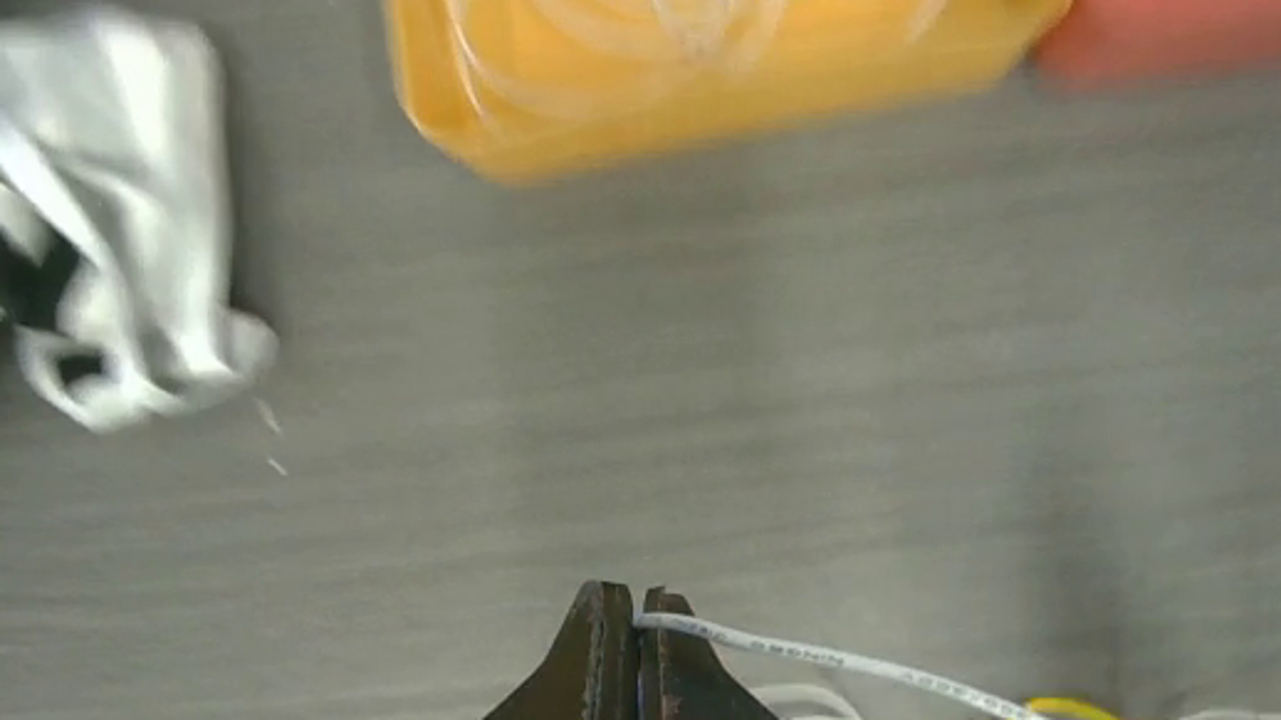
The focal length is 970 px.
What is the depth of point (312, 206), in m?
0.327
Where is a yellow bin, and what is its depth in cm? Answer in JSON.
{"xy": [574, 23], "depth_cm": 30.8}
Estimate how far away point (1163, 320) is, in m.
0.304
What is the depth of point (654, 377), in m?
0.322
